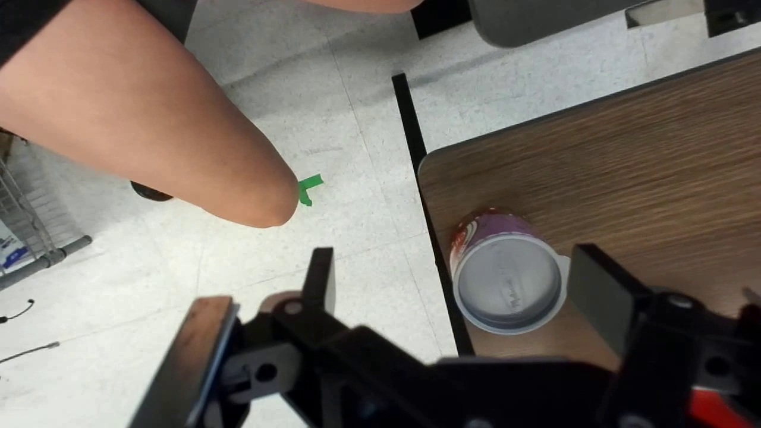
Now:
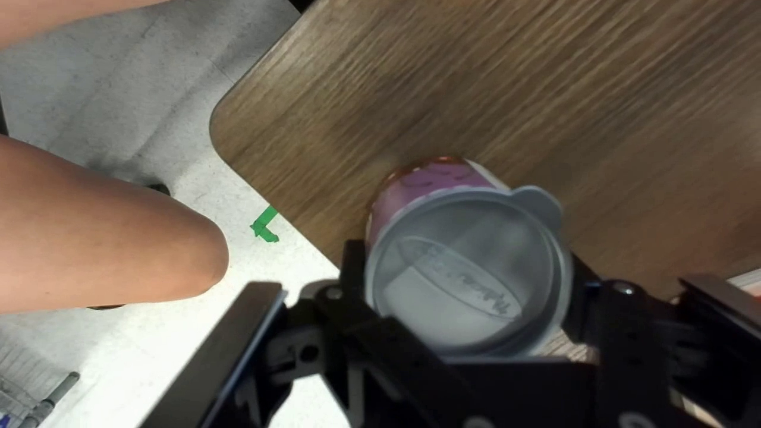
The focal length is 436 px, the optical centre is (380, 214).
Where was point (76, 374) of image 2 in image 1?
[89, 239]
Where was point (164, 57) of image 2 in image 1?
[291, 19]
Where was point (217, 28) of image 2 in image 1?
[345, 16]
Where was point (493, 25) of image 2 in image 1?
[595, 185]
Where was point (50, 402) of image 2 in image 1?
[63, 252]
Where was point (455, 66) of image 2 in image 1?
[565, 196]
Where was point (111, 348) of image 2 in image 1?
[129, 231]
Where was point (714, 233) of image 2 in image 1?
hidden
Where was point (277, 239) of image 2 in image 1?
[310, 204]
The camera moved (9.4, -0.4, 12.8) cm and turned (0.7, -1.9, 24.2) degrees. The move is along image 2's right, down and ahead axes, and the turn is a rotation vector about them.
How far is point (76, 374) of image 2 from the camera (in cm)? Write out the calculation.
Match in image 1: (89, 239)
Lens distortion: small
Corrected for the turn = (89, 239) rotated by (-0.7, 1.9, -24.2) degrees = (144, 356)
Shift in x = 144 − 76 = 68 px
Pixels from centre = 144 − 380 = -236 px
Depth = (focal length × move right − pixels from centre × move ahead) / shift = (436 × 9.4 − (-236) × 12.8) / 68 = (4098.4 − (-3020.8)) / 68 = 7119.2 / 68 = 104.7 cm
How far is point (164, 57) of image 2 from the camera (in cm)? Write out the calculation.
Match in image 1: (291, 19)
Lens distortion: small
Corrected for the turn = (291, 19) rotated by (-0.7, 1.9, -24.2) degrees = (236, 77)
Shift in x = 236 − 164 = 72 px
Pixels from centre = 236 − 380 = -144 px
Depth = (focal length × move right − pixels from centre × move ahead) / shift = (436 × 9.4 − (-144) × 12.8) / 72 = (4098.4 − (-1843.2)) / 72 = 5941.6 / 72 = 82.5 cm
